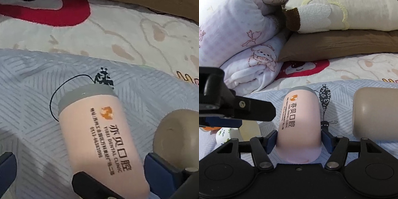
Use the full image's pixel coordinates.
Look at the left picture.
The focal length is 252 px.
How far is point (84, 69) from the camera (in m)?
0.30
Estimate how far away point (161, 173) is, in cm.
12.6
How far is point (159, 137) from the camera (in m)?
0.27
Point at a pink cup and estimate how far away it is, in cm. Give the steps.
Position in the image: (102, 146)
Edges: (69, 160), (131, 134)
Size in pixels = sqrt((131 - 69)^2 + (160 - 134)^2) = 67 px
Physical size ≈ 5.7 cm
Distance from the camera = focal length * physical size / size in pixels = 252 * 5.7 / 67 = 21.4 cm
